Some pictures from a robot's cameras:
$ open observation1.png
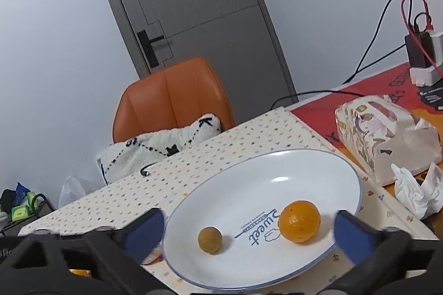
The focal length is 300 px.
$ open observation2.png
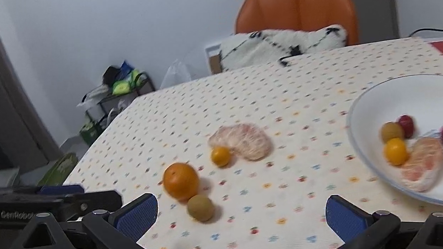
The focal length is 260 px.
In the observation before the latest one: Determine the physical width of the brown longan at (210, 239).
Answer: The breadth of the brown longan at (210, 239) is about 2.5 cm.
